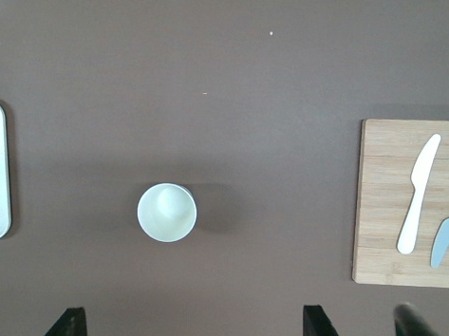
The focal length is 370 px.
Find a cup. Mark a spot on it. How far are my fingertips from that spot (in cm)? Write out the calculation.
Where the fingertips would meet: at (194, 311), depth ≈ 16.4 cm
Cup: at (166, 212), depth ≈ 52.9 cm
Forward = object depth − fingertip depth = 52.9 − 16.4 = 36.5 cm
Right of the fingertips ≈ -6.4 cm
Down from the fingertips ≈ -1.1 cm
Straight-line distance = √(forward² + right² + down²) = √(36.5² + (-6.4)² + (-1.1)²) = 37.1 cm
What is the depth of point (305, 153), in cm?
53.3
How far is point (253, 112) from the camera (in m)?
0.532
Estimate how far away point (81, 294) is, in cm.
57.4
